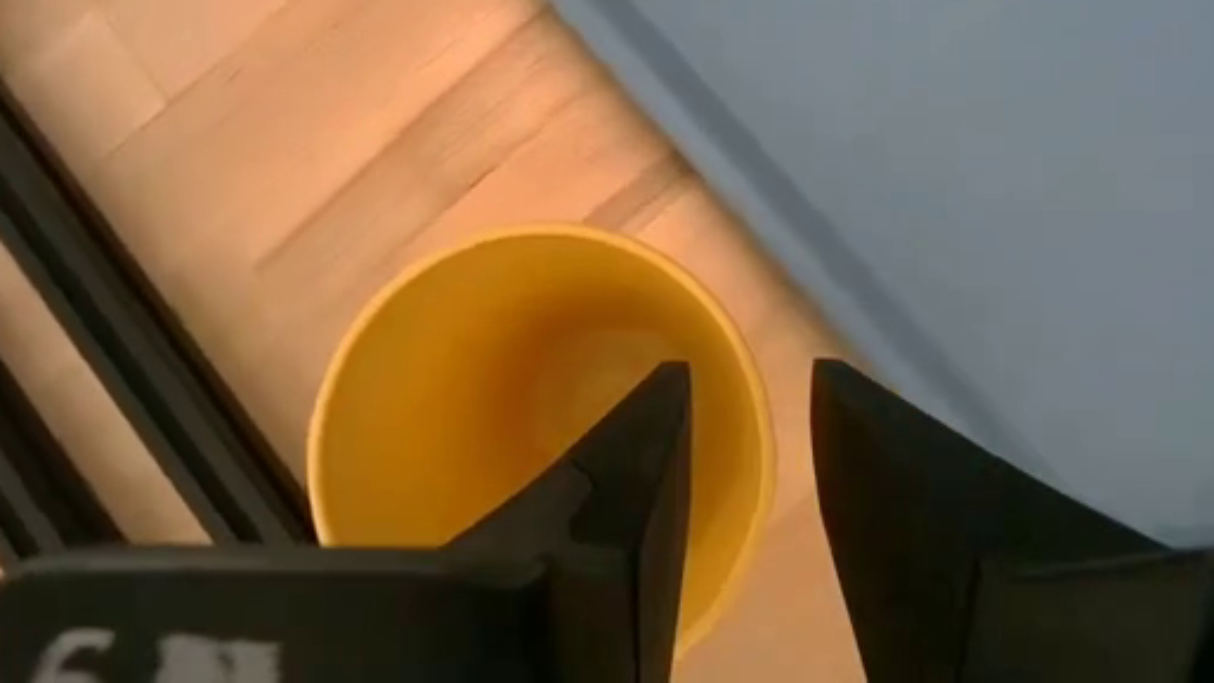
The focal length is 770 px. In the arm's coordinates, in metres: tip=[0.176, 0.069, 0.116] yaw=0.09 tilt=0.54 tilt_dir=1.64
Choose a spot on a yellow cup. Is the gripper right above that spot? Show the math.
Yellow cup: at (419, 388)
Where the gripper would land: (703, 406)
Offset right in the image ~ -0.061 m
Offset up in the image ~ 0.003 m
Image right, in the arm's axes = (cos(yaw), sin(yaw)) = (cos(0.09), sin(0.09)) = (0.996, 0.090)
Image up, in the arm's axes = (-sin(yaw), cos(yaw)) = (-0.090, 0.996)
Move = offset right * image right + offset up * image up = -0.061 * (0.996, 0.090) + 0.003 * (-0.090, 0.996) = (-0.061, -0.003) m
New position = tip + move = (0.176, 0.069) + (-0.061, -0.003) = (0.115, 0.066) m
Length of the move = sqrt((-0.061)**2 + (-0.003)**2) = 0.061 m
Lined up (within 0.02 m)? 0.061 >= 0.02, so no
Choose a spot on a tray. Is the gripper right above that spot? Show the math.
Tray: at (1023, 57)
Where the gripper would land: (703, 406)
Offset right in the image ~ 0.102 m
Offset up in the image ~ 0.107 m
Image right, in the arm's axes = (cos(yaw), sin(yaw)) = (cos(0.09), sin(0.09)) = (0.996, 0.090)
Image up, in the arm's axes = (-sin(yaw), cos(yaw)) = (-0.090, 0.996)
Move = offset right * image right + offset up * image up = 0.102 * (0.996, 0.090) + 0.107 * (-0.090, 0.996) = (0.092, 0.116) m
New position = tip + move = (0.176, 0.069) + (0.092, 0.116) = (0.268, 0.185) m
Length of the move = sqrt(0.092**2 + 0.116**2) = 0.148 m
Lined up (within 0.02 m)? 0.148 >= 0.02, so no
